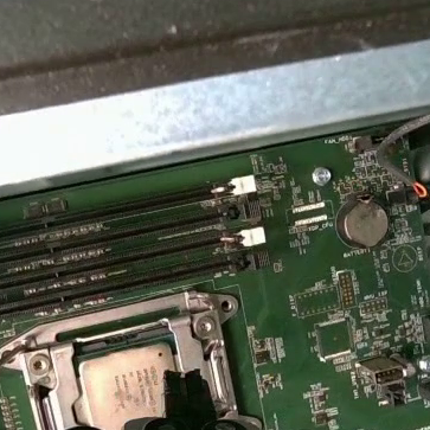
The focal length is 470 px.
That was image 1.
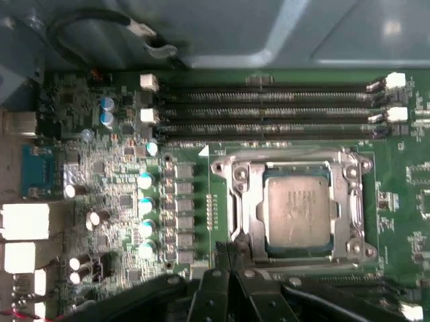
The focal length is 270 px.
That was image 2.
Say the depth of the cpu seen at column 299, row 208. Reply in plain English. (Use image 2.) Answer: The distance from the camera to the cpu seen at column 299, row 208 comes out to 6.4 inches.
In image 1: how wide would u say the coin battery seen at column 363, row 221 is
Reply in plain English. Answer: The real-world width of the coin battery seen at column 363, row 221 is close to 0.9 inches.
